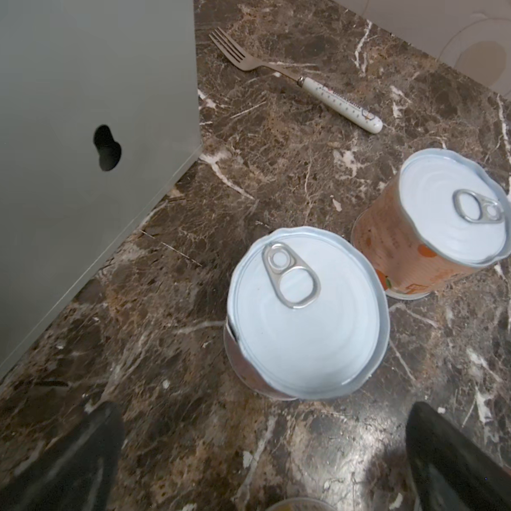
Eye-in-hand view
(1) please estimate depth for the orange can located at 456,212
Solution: Close to 0.166 metres.
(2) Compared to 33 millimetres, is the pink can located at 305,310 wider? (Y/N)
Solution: Y.
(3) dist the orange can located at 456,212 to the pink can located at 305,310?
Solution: ~0.110 metres
